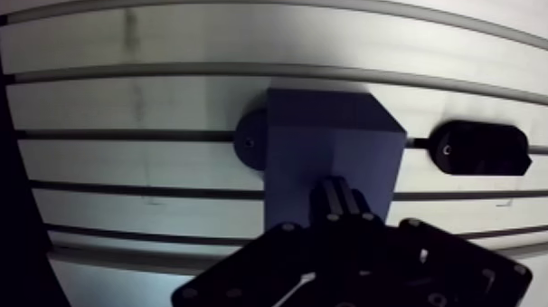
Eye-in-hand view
**Do you think the matte blue plastic fixture block at pixel (330, 135) or the slotted aluminium table at pixel (163, 41) is closer to the camera? Reply in plain English.**
In the depth comparison of the matte blue plastic fixture block at pixel (330, 135) and the slotted aluminium table at pixel (163, 41), the closer one is the matte blue plastic fixture block.

**Is point (296, 193) in front of the black oval holder at pixel (482, 149), as seen from the camera? Answer yes or no.**
yes

**What's nearer the camera in this picture, point (189, 6) or point (448, 210)? Reply in plain English.**
Checking point (189, 6) against point (448, 210), the one with less depth is point (189, 6).

**How distant is the black oval holder at pixel (482, 149) from the slotted aluminium table at pixel (163, 41) (inches)? Reply in plain English.**
The vector from the slotted aluminium table at pixel (163, 41) to the black oval holder at pixel (482, 149) has a length of 9.7 in.

